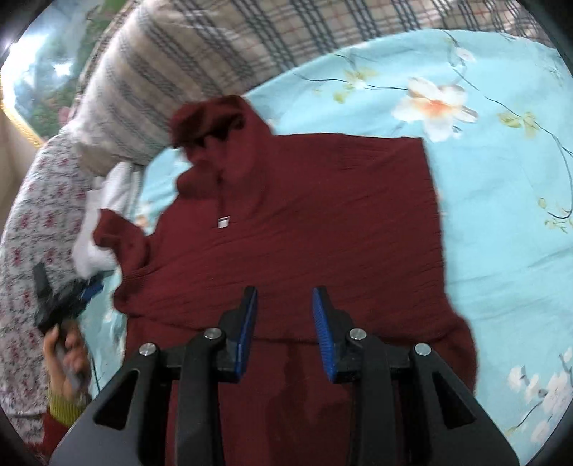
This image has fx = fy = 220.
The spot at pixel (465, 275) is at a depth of 10.9 cm.
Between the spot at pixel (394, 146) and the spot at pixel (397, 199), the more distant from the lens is the spot at pixel (394, 146).
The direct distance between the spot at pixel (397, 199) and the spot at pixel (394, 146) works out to 6.7 cm.
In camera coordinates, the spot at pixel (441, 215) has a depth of 13.9 cm.
